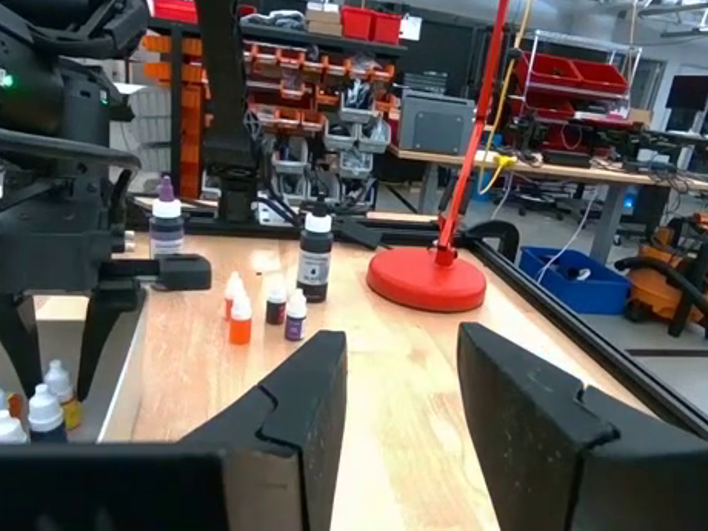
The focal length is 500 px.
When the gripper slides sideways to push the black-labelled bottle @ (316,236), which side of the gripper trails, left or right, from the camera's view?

right

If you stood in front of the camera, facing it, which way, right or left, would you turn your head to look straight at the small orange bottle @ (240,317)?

right

